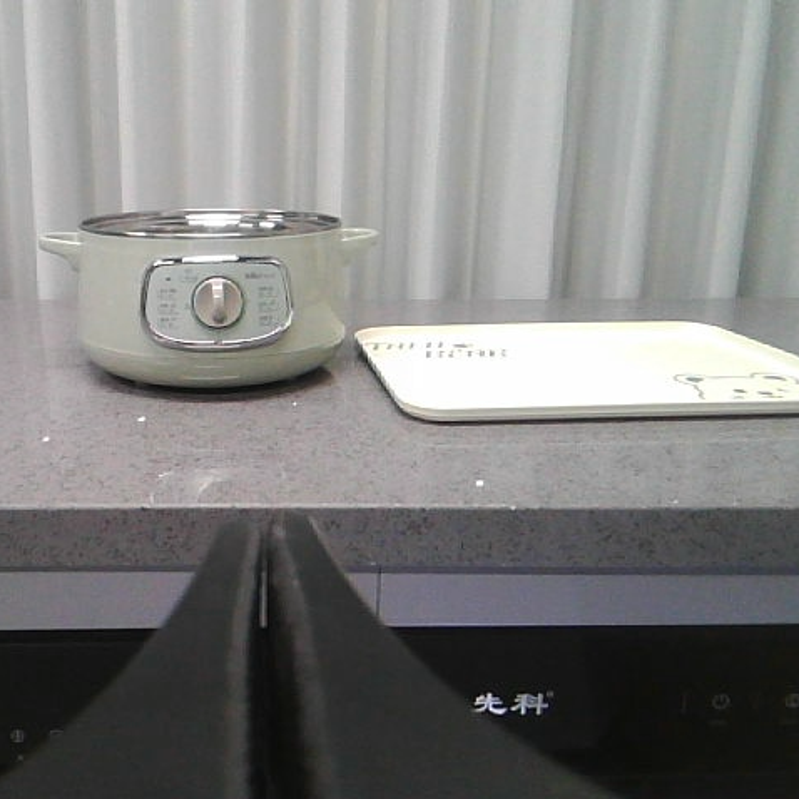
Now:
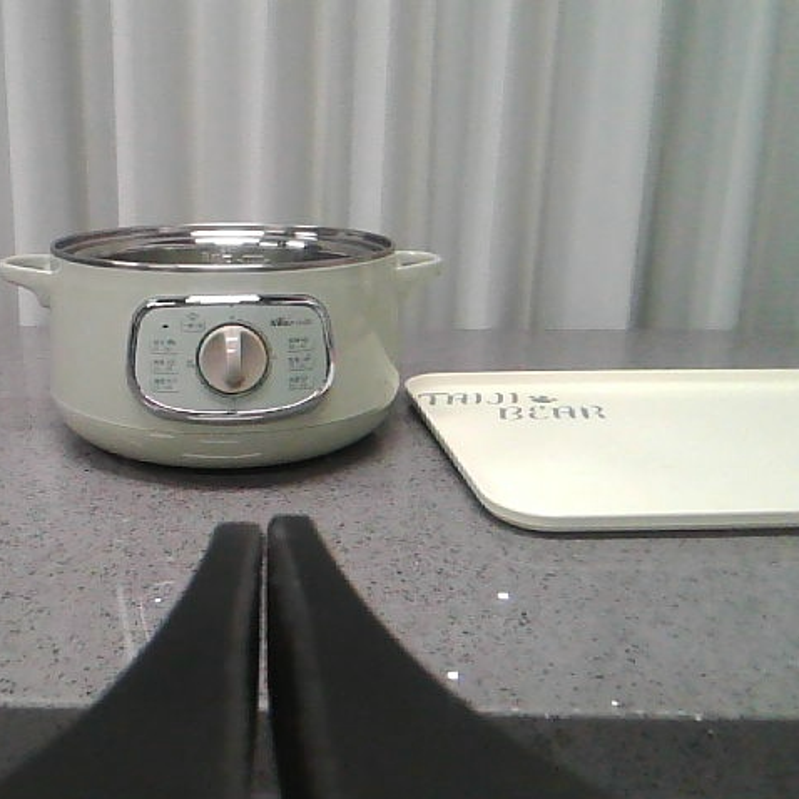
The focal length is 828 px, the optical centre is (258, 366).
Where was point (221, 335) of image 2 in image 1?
[209, 284]
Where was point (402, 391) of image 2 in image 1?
[351, 339]
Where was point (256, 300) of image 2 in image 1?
[235, 259]
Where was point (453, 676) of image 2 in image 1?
[361, 490]
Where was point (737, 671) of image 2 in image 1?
[546, 487]
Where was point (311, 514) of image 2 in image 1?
[276, 414]
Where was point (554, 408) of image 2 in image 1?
[468, 351]
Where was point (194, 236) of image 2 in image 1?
[188, 219]
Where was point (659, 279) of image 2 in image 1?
[576, 257]
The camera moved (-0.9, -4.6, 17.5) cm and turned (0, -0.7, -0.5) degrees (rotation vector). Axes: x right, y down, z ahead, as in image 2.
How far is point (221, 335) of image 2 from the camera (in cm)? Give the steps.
In image 1: (209, 284)
Lens distortion: small
With the camera's turn undone = (209, 284) rotated by (0, 0.7, 0.5) degrees = (220, 284)
Shift in y = 284 - 335 = -51 px
Pixels from centre = 284 - 366 = -82 px
Depth = (focal length · move down - pixels from centre · move ahead) / shift = (828 · (-4.6) - (-82) · 17.5) / (-51) = (-3808.8 - (-1435)) / (-51) = -2373.8 / (-51) = 46.5 cm
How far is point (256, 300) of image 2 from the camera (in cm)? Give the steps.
In image 1: (235, 259)
Lens distortion: small
With the camera's turn undone = (235, 259) rotated by (0, 0.7, 0.5) degrees = (246, 259)
Shift in y = 259 - 300 = -41 px
Pixels from centre = 259 - 366 = -107 px
Depth = (focal length · move down - pixels from centre · move ahead) / shift = (828 · (-4.6) - (-107) · 17.5) / (-41) = (-3808.8 - (-1872.5)) / (-41) = -1936.3 / (-41) = 47.2 cm
